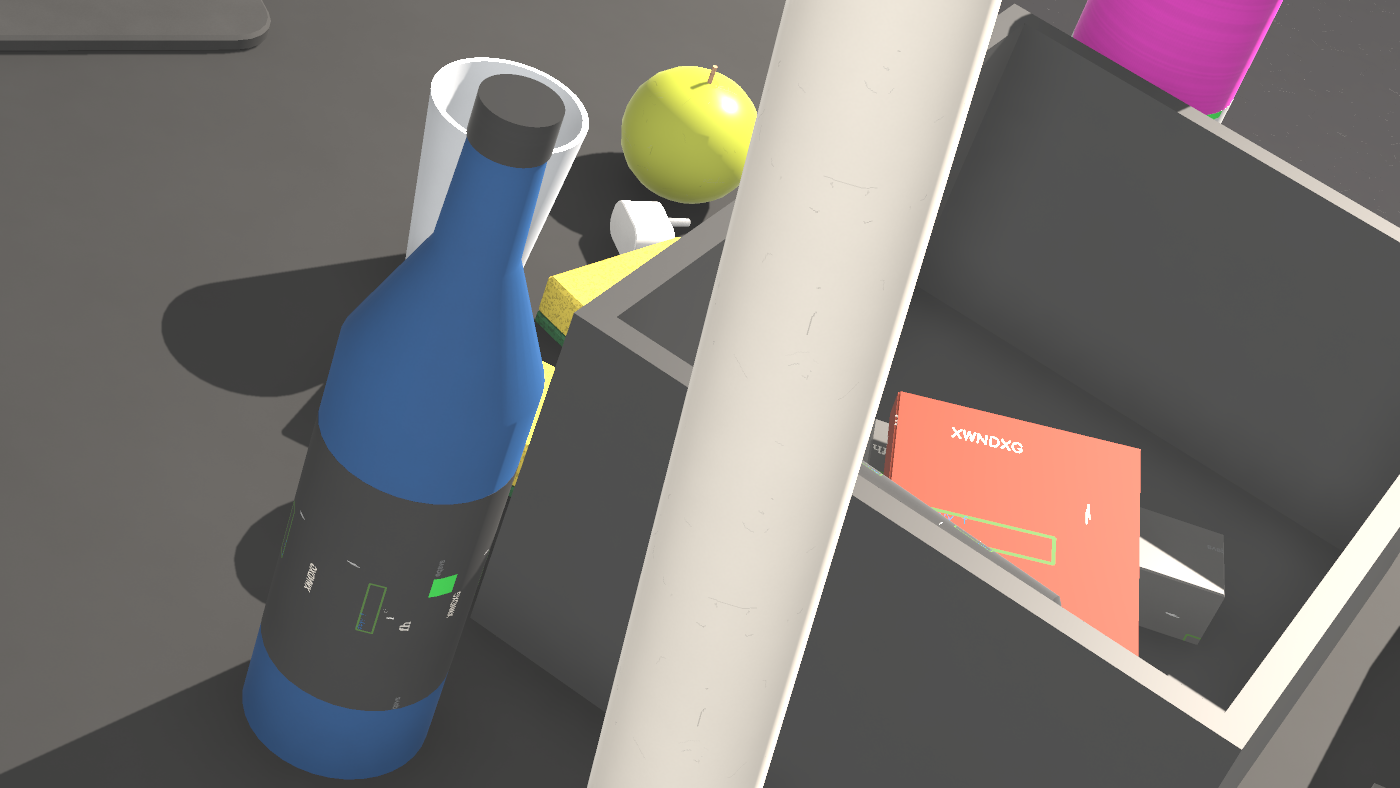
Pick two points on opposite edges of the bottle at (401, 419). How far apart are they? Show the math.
Real size: about 7.4 cm
Endpoints: (322, 398), (521, 453)
Size in pixels = sqrt((521 - 322)^2 + (453 - 398)^2) = 206 px
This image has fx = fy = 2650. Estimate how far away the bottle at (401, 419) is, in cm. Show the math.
Distance = focal length * real size / size in pixels = 2650 * 7.4 / 206 = 95.2 cm
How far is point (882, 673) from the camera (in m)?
1.020
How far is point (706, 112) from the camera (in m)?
1.369
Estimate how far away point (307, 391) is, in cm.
120.8
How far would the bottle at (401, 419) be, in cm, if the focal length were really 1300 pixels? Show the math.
Distance = focal length * real size / size in pixels = 1300 * 7.4 / 206 = 46.7 cm
